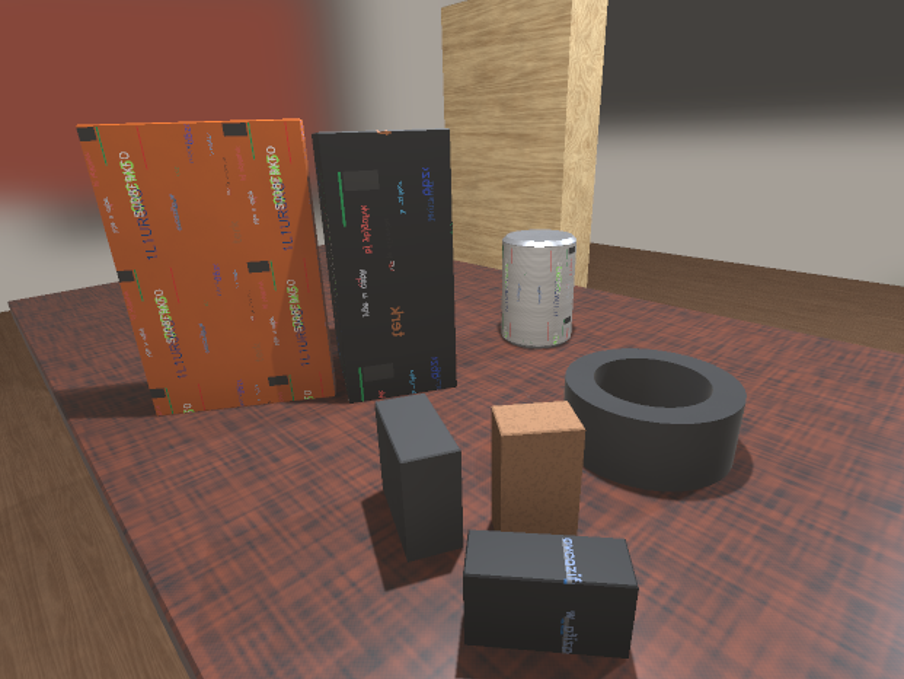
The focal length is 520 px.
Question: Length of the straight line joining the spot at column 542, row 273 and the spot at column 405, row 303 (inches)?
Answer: About 6 inches.

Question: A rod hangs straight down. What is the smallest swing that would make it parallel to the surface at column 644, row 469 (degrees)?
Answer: About 0 deg.

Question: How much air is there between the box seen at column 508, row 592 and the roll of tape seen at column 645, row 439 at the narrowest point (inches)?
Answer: About 4 inches.

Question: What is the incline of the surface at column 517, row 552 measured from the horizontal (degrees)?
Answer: About 0 deg.

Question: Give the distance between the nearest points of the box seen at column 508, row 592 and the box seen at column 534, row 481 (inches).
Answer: About 1 inch.

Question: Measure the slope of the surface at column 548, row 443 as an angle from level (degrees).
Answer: About 90 deg.

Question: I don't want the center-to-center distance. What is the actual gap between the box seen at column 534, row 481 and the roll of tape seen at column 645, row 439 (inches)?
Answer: About 2 inches.

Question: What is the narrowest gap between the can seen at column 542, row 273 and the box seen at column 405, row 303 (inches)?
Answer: About 3 inches.

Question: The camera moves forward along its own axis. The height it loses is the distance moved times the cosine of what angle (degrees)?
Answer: About 69 deg.

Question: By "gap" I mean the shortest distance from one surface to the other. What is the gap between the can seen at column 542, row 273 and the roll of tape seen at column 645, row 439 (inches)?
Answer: About 5 inches.

